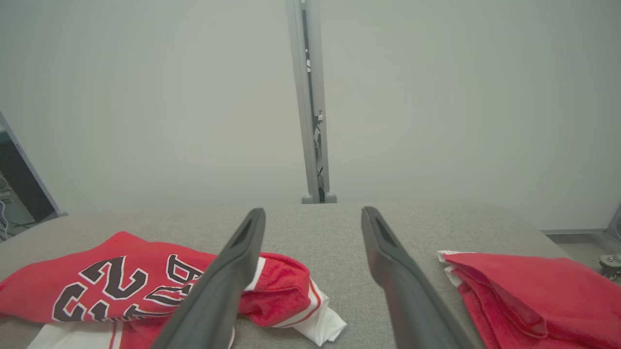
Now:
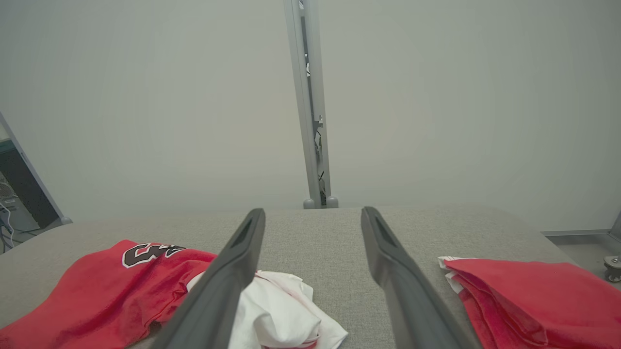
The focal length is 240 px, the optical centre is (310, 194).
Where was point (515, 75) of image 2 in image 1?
[515, 73]
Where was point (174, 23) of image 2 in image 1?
[173, 14]
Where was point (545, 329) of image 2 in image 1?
[545, 321]
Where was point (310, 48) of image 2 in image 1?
[311, 43]
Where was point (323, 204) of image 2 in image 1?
[321, 200]
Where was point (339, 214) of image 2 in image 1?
[338, 209]
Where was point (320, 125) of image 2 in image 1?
[320, 121]
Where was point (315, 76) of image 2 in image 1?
[315, 72]
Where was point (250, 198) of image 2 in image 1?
[248, 194]
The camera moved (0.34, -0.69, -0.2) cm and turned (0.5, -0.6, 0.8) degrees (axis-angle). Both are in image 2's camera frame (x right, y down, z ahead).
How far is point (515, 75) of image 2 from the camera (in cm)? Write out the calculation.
In image 1: (515, 73)
Lens distortion: too large to triangulate
Depth ~ 57.3 cm
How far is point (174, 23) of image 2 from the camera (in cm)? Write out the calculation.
In image 1: (173, 14)
Lens distortion: small
Without the rotation = (173, 14) rotated by (-0.5, 0.6, -0.8) degrees = (175, 20)
Shift in y = 20 - 23 = -3 px, too small to triangulate
Depth ~ 59.4 cm
